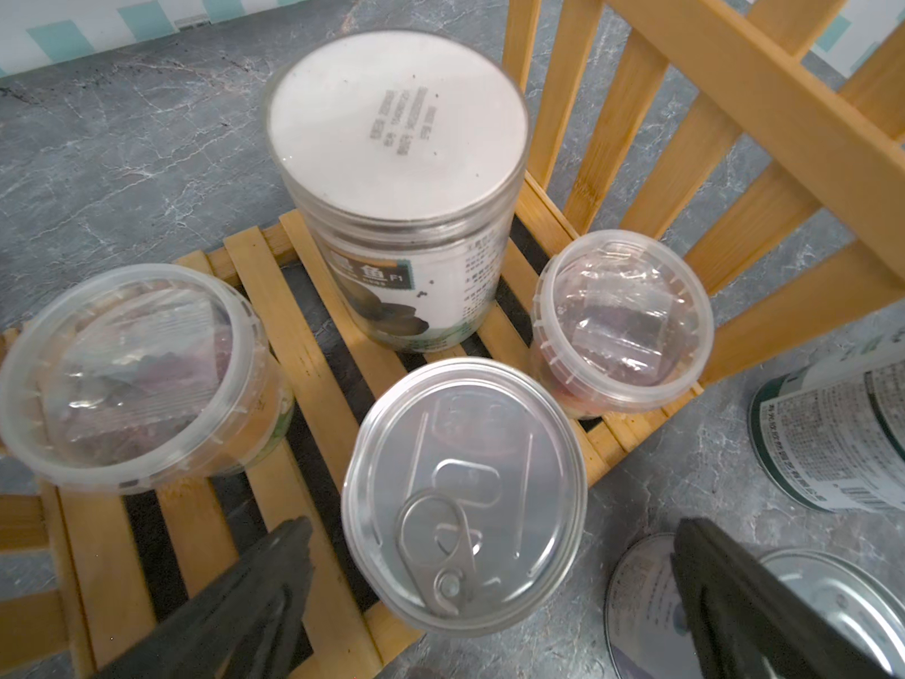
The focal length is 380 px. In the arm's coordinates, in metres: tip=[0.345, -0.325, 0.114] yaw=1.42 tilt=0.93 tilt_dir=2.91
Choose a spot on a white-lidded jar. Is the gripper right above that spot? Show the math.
White-lidded jar: pixel (398, 116)
Spot straight below the gripper: (481, 540)
Offset right in the image ≈ -0.032 m
Offset up in the image ≈ 0.117 m
Image right, in the arm's axes = (cos(yaw), sin(yaw)) = (cos(1.42), sin(1.42)) = (0.150, 0.989)
Image up, in the arm's axes = (-sin(yaw), cos(yaw)) = (-0.989, 0.150)
Move = offset right * image right + offset up * image up = -0.032 * (0.150, 0.989) + 0.117 * (-0.989, 0.150) = (-0.121, -0.014) m
Goal = tip + move = (0.345, -0.325) + (-0.121, -0.014) = (0.224, -0.339) m
Distance to move = sqrt((-0.121)^2 + (-0.014)^2) = 0.122 m
Lined up (within 0.02 m)? 0.122 >= 0.02, so no
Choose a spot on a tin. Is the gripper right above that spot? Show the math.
Tin: pixel (466, 486)
Spot straight below the gripper: (481, 540)
Offset right in the image ≈ -0.004 m
Offset up in the image ≈ 0.015 m
Image right, in the arm's axes = (cos(yaw), sin(yaw)) = (cos(1.42), sin(1.42)) = (0.150, 0.989)
Image up, in the arm's axes = (-sin(yaw), cos(yaw)) = (-0.989, 0.150)
Move = offset right * image right + offset up * image up = -0.004 * (0.150, 0.989) + 0.015 * (-0.989, 0.150) = (-0.015, -0.002) m
Goal = tip + move = (0.345, -0.325) + (-0.015, -0.002) = (0.330, -0.327) m
Distance to move = sqrt((-0.015)^2 + (-0.002)^2) = 0.015 m
Lined up (within 0.02 m)? 0.015 < 0.02, so yes
